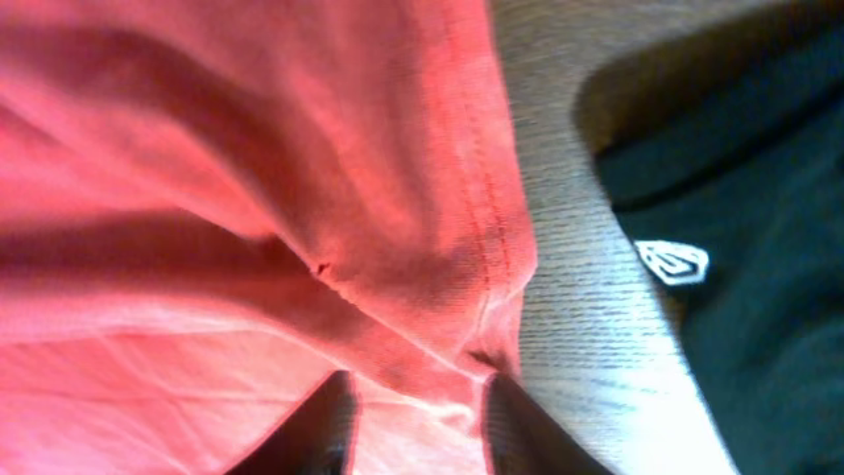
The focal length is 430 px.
Suppose the image is cut down the middle and the two halves trade places. Would the part of the red fabric located at (265, 222) then sit in the right-hand half? Format: JSON

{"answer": "yes"}

Which side should I shove the black garment located at (728, 185) from, left or right, so it slides out of the frame across the more distant side edge? Format: JSON

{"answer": "right"}

